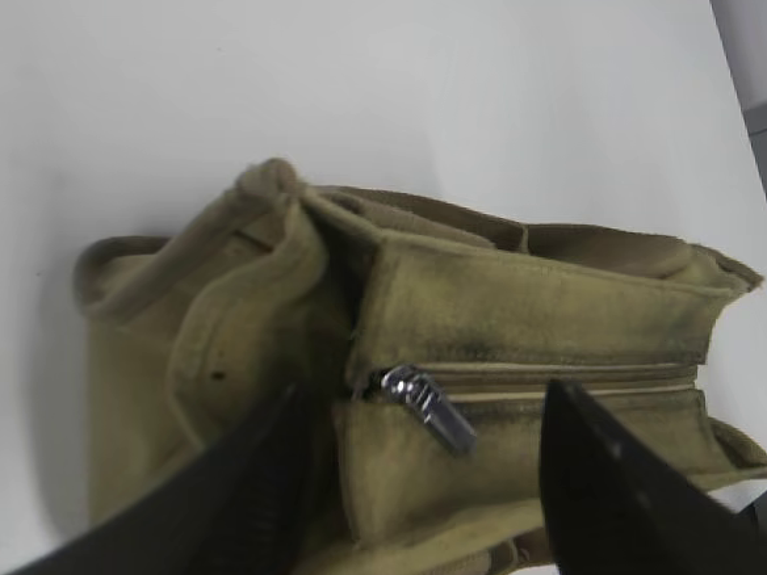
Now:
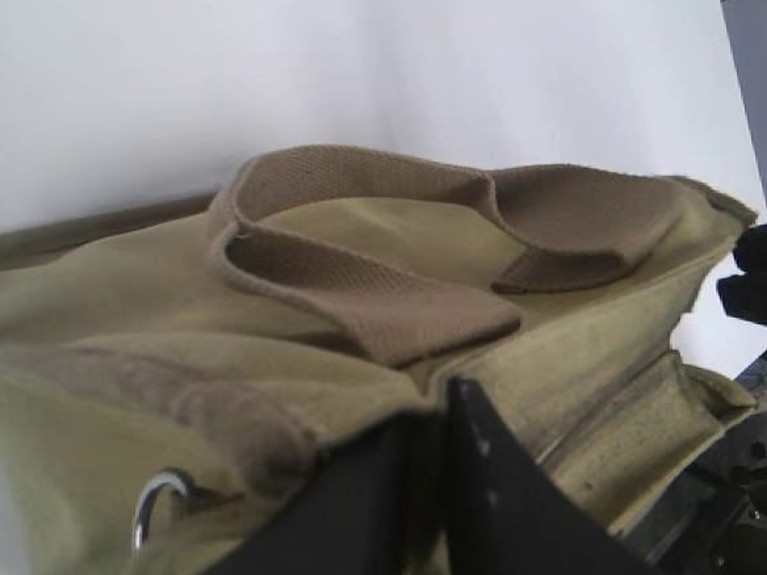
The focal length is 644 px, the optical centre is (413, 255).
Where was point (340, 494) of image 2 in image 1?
on the gripper
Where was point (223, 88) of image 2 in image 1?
[316, 154]
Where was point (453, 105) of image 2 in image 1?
[505, 185]
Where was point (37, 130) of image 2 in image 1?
[170, 173]
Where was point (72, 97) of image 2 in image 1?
[200, 150]
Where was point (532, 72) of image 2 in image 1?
[574, 164]
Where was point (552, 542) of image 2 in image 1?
on the gripper
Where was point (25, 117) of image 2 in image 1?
[163, 162]
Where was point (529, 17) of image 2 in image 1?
[573, 118]
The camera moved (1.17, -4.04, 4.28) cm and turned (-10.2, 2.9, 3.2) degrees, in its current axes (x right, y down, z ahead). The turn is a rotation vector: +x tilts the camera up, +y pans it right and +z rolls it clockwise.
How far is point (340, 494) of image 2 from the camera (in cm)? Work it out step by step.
In image 1: it moves with the camera, so can't triangulate
Depth ≈ 7.9 cm
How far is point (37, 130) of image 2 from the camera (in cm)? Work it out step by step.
In image 1: (170, 173)
Lens distortion: small
Without the rotation = (170, 173) rotated by (10.2, -2.9, -3.2) degrees = (114, 65)
Disparity in x = 114 − 37 = 77 px
Pixels from centre = 114 − 413 = -299 px
Depth = (focal length × move right − pixels from centre × move ahead) ÷ disparity = (644 × 1.17 − (-299) × 4.28) ÷ 77 = (753.48 − (-1279.72)) ÷ 77 = 2033.2 ÷ 77 = 26.4 cm
